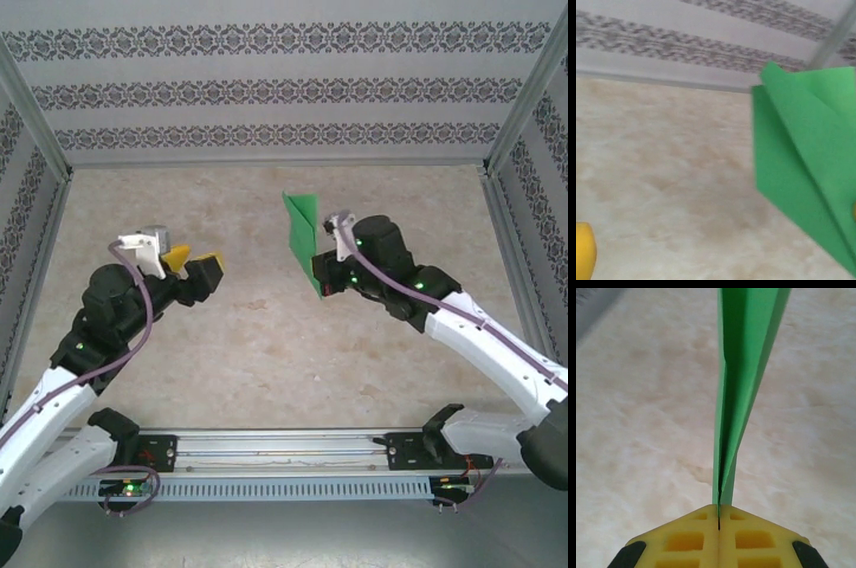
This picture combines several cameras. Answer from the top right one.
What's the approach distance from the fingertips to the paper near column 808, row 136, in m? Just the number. 0.165
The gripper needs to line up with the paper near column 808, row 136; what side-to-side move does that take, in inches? right by 2.6
